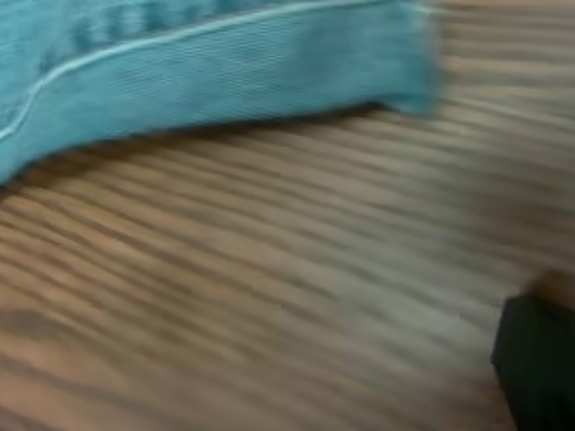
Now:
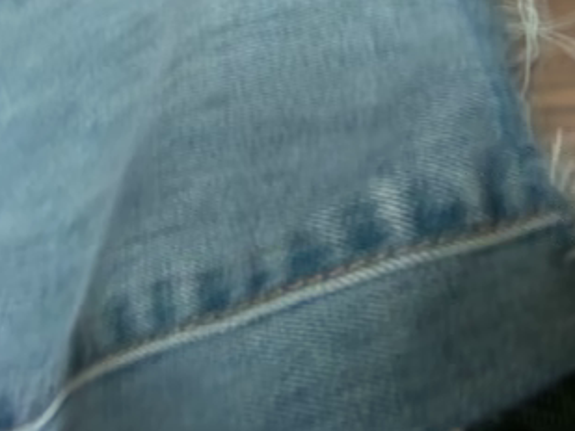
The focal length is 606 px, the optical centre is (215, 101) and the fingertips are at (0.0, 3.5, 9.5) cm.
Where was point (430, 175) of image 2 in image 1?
out of view
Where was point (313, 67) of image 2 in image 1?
out of view
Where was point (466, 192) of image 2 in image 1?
out of view
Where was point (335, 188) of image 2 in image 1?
out of view
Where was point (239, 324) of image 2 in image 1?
[174, 38]
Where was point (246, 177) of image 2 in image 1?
out of view
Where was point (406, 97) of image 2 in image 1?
out of view
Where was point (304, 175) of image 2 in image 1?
out of view
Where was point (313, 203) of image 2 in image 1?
out of view
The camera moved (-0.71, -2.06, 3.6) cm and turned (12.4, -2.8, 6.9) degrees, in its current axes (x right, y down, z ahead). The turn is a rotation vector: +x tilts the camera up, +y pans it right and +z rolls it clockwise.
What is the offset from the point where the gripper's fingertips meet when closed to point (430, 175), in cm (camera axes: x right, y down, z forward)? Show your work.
Match in image 1: out of view, so can't triangulate
Estimated depth ≈ 10.4 cm
Right of the camera = (x - centre x) * depth / focal length = (430 - 215) * 10.4 / 606 = 3.7 cm
Down from the camera = (y - centre y) * depth / focal length = (175 - 101) * 10.4 / 606 = 1.3 cm
Offset = (right, down, depth) - fingertips = (3.7, 1.3, 10.4) - (0.0, 3.5, 9.5) = (3.7, -2.2, 0.9) cm
Is that point where the fingertips would close? no
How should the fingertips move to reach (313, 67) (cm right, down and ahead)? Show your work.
Match in image 1: out of view, so can't triangulate
Estimated depth ≈ 12.4 cm
Right of the camera = (x - centre x) * depth / focal length = (313 - 215) * 12.4 / 606 = 2.0 cm
Down from the camera = (y - centre y) * depth / focal length = (67 - 101) * 12.4 / 606 = -0.7 cm
Offset = (right, down, depth) - fingertips = (2.0, -0.7, 12.4) - (0.0, 3.5, 9.5) = (2.0, -4.2, 2.9) cm
Is that point where the fingertips would close? no
